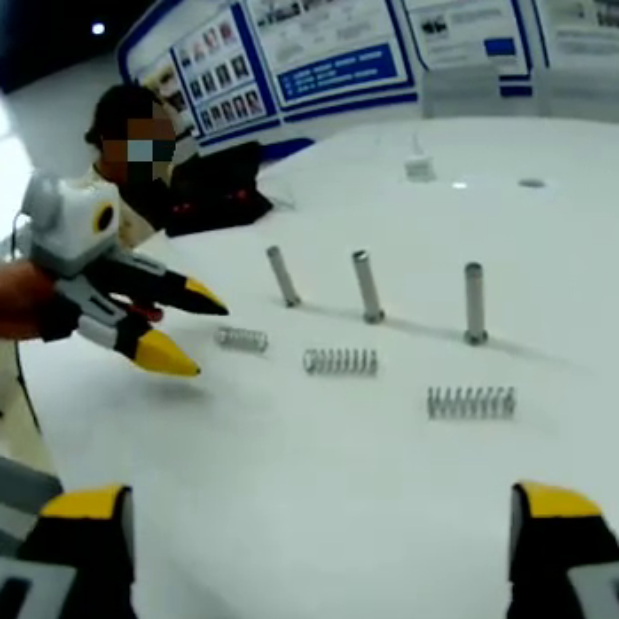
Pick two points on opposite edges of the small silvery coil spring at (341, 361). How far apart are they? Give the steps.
Physical size ≈ 5.2 cm
Edge pixels: (304, 361), (376, 361)
Size in the image = 376 − 304 = 72 px
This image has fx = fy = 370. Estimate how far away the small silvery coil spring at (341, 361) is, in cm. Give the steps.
Depth = focal length × physical size / size in the image = 370 × 5.2 / 72 = 26.7 cm
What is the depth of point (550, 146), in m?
0.553
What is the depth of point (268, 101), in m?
2.631
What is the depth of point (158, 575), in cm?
15.7
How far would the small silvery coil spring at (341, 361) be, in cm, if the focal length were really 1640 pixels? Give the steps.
Depth = focal length × physical size / size in the image = 1640 × 5.2 / 72 = 118.4 cm
